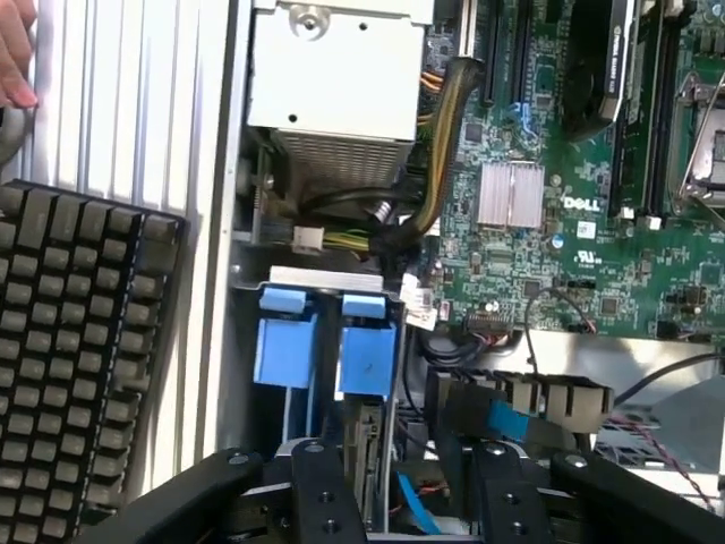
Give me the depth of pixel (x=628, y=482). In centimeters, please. 9.0 cm
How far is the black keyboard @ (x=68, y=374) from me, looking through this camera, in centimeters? 30.0 cm
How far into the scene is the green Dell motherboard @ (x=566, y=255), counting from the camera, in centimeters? 32.0 cm
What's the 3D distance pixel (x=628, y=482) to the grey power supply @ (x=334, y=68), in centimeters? 15.5 cm
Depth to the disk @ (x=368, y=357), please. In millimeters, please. 178 mm
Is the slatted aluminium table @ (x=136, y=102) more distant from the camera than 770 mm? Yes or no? no
